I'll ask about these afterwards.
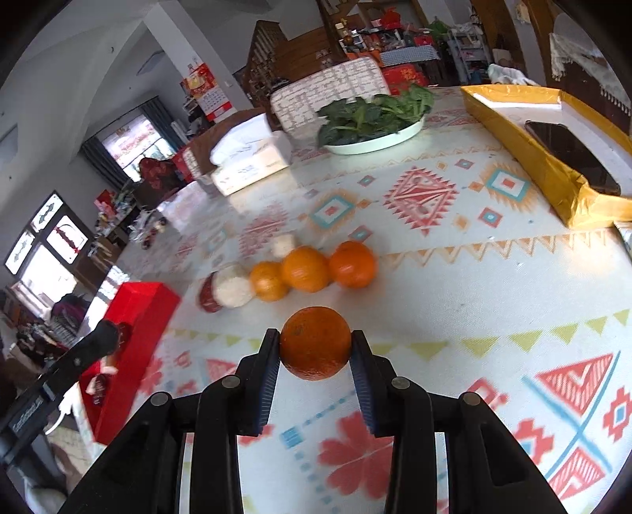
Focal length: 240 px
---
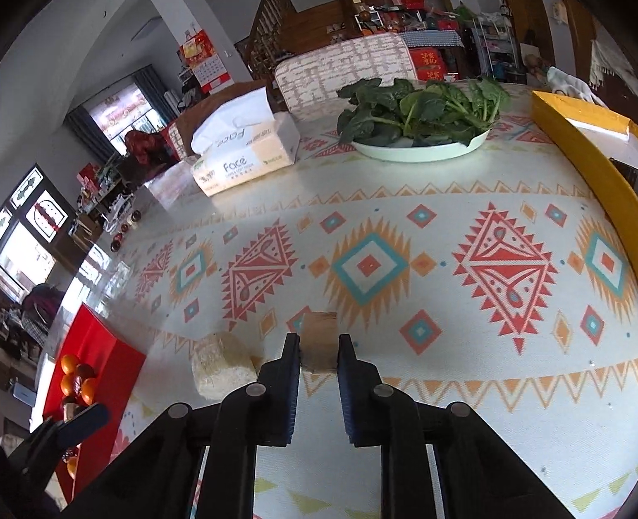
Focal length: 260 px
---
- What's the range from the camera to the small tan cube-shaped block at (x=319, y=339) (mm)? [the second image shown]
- 110 mm.
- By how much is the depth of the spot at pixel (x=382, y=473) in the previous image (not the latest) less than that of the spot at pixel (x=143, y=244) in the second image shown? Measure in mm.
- 273 mm.
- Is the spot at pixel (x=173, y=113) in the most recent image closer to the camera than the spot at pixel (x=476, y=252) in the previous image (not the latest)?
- No.
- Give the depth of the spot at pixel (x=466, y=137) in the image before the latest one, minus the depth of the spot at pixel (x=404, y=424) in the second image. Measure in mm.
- 171 mm.
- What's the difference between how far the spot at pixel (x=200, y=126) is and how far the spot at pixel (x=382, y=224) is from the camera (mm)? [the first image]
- 2140 mm.
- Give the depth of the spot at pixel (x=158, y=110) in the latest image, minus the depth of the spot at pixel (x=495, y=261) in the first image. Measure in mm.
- 4609 mm.
